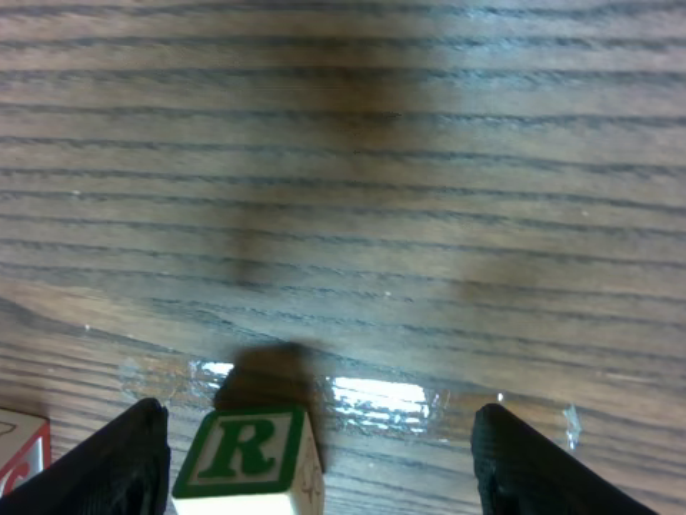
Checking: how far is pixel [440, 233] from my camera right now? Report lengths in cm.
11 cm.
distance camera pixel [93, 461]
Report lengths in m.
Roughly 0.07 m.
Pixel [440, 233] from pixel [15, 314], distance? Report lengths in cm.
Straight line: 12 cm.
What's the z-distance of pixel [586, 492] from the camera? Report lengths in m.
Close to 0.06 m.
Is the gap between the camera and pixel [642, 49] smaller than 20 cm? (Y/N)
Y
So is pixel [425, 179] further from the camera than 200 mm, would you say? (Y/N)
N
